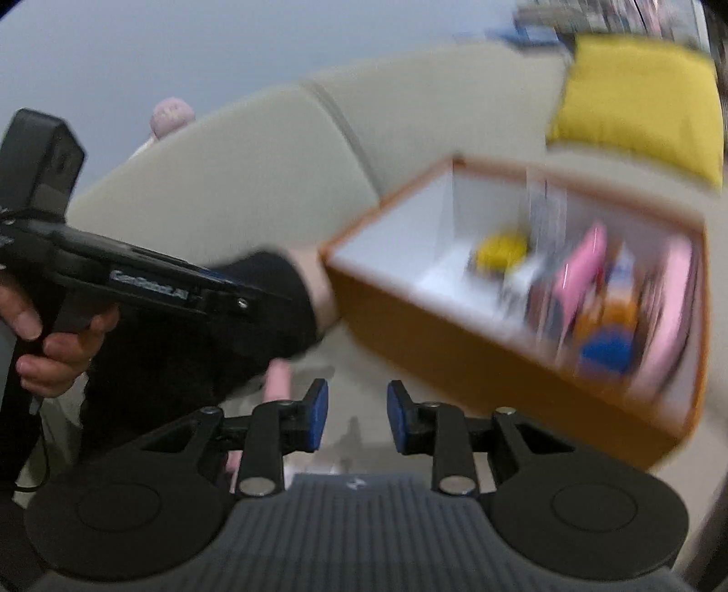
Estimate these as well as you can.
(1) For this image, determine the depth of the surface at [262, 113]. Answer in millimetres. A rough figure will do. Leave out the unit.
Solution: 400
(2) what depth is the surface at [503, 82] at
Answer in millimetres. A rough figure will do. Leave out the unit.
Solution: 558
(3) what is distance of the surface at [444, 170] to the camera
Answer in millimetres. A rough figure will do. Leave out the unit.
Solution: 354
